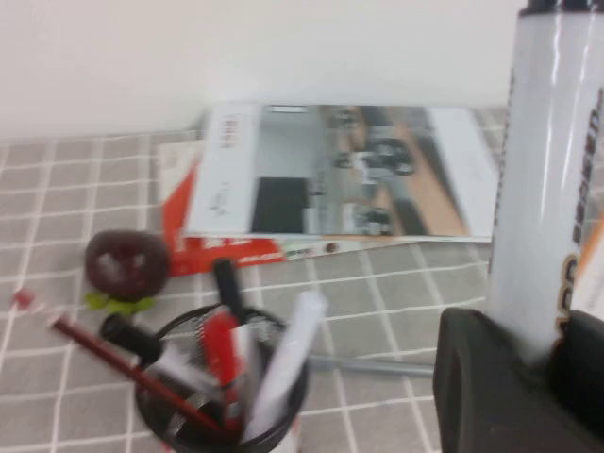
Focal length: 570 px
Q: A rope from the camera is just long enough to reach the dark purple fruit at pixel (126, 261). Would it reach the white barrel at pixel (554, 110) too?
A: Yes
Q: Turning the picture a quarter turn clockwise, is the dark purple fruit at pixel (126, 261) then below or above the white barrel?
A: Above
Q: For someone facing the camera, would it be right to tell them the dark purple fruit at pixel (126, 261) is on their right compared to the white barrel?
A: Yes
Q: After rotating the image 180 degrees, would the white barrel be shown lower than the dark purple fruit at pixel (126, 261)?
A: Yes
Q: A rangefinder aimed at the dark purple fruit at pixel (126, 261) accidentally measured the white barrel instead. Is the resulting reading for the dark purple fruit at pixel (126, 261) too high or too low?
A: Too low
